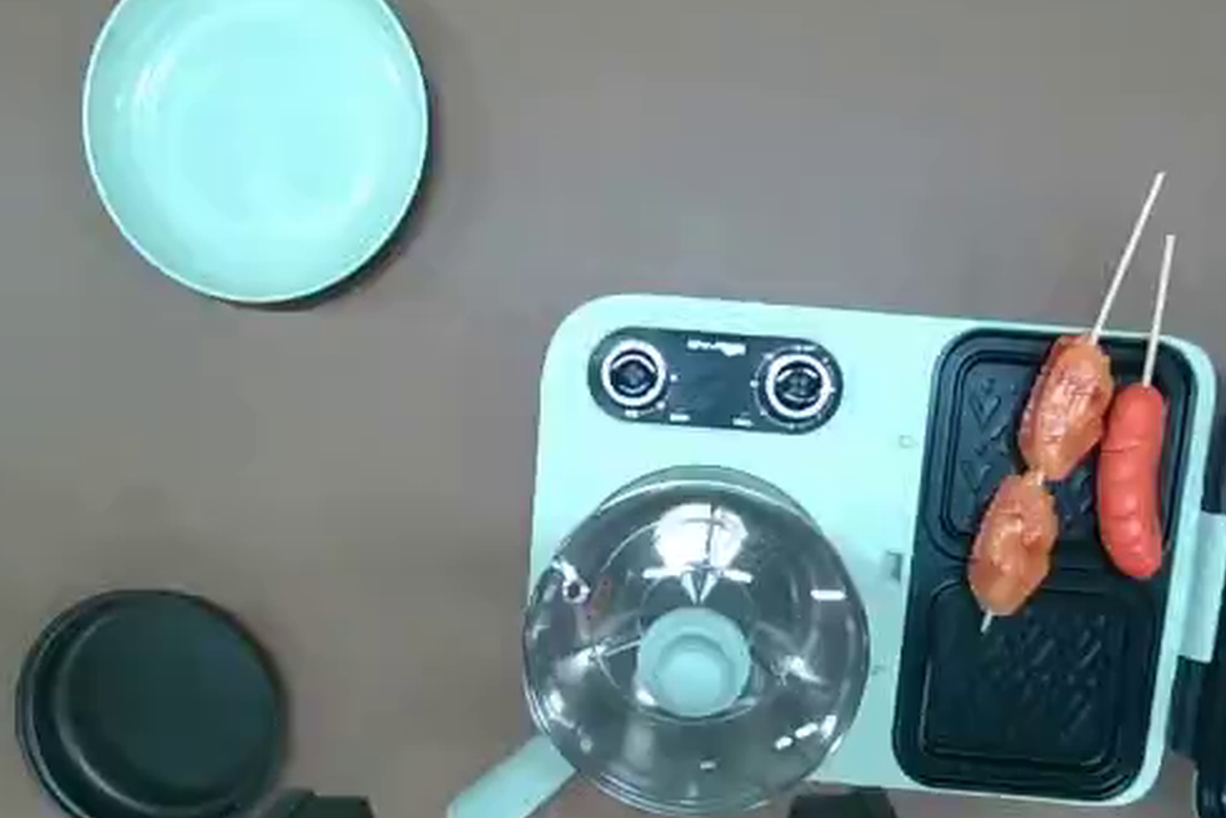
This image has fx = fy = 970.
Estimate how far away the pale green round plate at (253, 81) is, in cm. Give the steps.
Real span ≈ 19.7 cm
Opposite edges: (83, 120), (426, 120)
Span in pixels = 426 − 83 = 343 px
Distance = focal length × real span / span in pixels = 970 × 19.7 / 343 = 55.7 cm
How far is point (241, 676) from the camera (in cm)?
59.2
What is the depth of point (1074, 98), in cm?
54.1
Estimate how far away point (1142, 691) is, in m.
0.52
